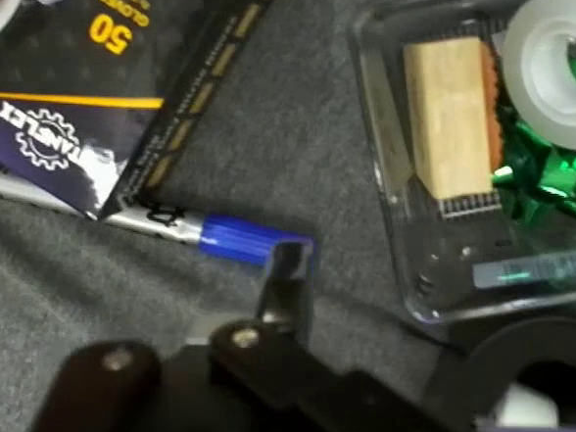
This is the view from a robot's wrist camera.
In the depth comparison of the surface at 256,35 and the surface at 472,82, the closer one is the surface at 472,82.
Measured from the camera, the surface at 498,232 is 28.8 centimetres away.
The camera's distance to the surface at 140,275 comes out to 32.1 centimetres.
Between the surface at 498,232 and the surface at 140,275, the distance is 15.3 centimetres.
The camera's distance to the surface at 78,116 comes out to 24.6 centimetres.
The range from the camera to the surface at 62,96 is 24.5 centimetres.
